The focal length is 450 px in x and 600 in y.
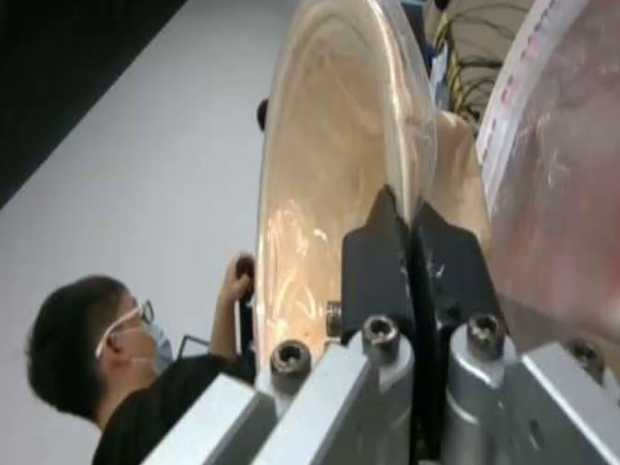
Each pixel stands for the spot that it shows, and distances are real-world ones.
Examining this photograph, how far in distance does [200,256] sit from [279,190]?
3741 mm

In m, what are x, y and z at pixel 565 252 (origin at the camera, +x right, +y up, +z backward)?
(0.263, -0.016, -0.437)

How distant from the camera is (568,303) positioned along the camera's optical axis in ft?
1.459

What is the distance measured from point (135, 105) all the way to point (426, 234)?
4.918 m

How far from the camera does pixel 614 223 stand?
0.426 meters

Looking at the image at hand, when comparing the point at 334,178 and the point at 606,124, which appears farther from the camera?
the point at 606,124

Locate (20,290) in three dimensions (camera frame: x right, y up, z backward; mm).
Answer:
(-1967, -299, -3303)

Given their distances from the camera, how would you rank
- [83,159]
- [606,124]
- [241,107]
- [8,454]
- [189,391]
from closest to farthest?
[606,124] < [189,391] < [8,454] < [83,159] < [241,107]

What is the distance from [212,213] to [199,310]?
2.729 feet

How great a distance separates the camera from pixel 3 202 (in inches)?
144.01

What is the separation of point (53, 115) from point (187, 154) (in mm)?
1188

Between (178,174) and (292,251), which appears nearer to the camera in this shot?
(292,251)

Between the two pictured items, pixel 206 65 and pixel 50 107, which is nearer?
pixel 50 107

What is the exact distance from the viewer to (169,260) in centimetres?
375.4

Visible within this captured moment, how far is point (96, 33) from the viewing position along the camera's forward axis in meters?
5.175

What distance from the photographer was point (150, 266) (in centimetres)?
368.0

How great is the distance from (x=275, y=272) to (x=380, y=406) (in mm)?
147

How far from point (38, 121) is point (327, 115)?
4724 millimetres

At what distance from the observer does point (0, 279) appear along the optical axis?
10.927 feet

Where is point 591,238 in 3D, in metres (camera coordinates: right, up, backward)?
(0.290, -0.005, -0.433)

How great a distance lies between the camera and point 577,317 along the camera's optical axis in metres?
0.448

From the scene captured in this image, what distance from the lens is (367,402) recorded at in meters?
0.085

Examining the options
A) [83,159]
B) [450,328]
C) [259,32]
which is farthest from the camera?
[259,32]
